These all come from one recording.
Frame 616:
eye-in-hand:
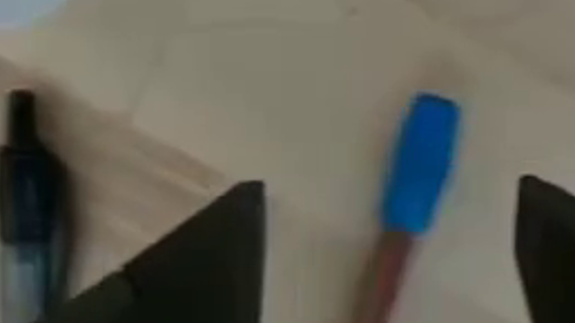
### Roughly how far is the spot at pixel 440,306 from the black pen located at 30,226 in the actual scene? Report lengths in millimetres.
around 83 millimetres

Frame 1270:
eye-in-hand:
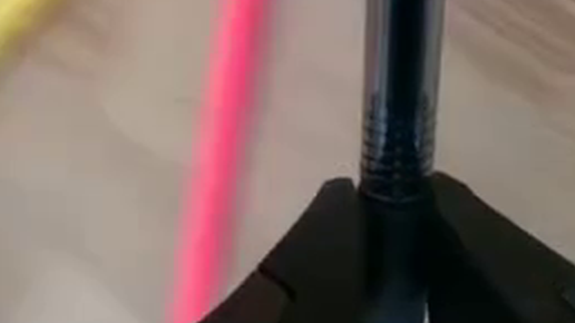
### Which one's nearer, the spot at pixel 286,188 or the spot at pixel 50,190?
the spot at pixel 286,188

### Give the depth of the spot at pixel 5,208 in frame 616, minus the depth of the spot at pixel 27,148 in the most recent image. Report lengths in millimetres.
-61 millimetres

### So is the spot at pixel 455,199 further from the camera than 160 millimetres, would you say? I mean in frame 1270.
no

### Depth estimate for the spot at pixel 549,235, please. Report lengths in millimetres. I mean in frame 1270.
around 155 millimetres

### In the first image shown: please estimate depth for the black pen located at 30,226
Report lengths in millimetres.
around 144 millimetres

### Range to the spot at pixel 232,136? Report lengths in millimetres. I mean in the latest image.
around 178 millimetres

